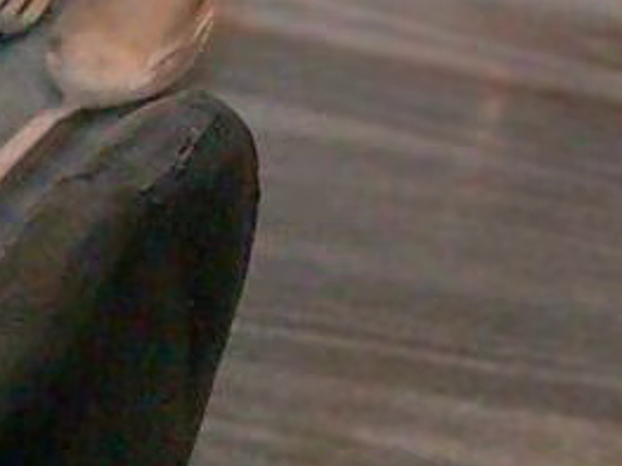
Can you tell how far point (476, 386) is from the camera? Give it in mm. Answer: 197 millimeters
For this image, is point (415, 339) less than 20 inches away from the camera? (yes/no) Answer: yes
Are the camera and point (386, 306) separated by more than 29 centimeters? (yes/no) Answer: no
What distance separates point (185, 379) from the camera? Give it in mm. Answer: 87 millimeters
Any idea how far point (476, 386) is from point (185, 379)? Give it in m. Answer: 0.120 meters
